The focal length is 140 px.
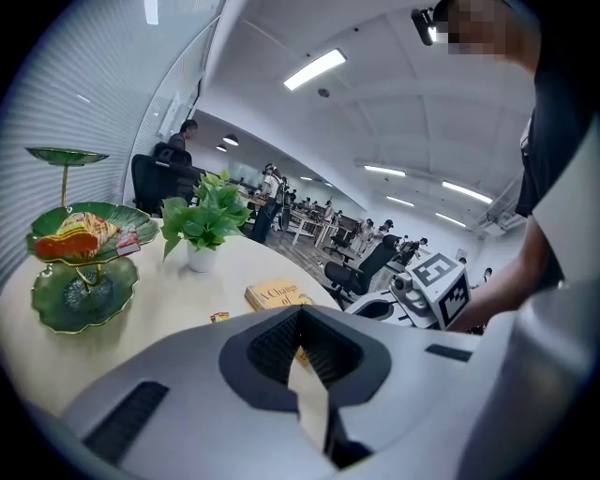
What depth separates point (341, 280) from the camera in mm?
1544

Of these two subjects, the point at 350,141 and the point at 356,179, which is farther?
the point at 356,179

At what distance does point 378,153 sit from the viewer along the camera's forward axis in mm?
3688

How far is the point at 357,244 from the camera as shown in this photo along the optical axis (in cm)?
468.3

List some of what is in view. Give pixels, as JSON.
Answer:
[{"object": "green stand", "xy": [67, 305]}]

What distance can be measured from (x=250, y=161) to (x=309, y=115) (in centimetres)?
226.2

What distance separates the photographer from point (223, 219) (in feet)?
1.18

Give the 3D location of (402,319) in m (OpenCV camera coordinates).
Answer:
(0.133, 0.107, 0.146)

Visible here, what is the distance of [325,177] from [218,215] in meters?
4.65

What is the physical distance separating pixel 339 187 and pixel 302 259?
334.3cm

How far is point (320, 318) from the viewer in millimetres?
86

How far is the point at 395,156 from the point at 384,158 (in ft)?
1.31

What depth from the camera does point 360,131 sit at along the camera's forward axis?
10.406ft

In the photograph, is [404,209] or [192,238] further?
[404,209]

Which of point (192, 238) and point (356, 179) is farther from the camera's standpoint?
point (356, 179)

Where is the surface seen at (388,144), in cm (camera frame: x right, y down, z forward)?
(244.0, -257.1, 312.7)

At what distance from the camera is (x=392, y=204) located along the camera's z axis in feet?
16.55

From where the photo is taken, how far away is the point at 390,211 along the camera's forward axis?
503.8 cm
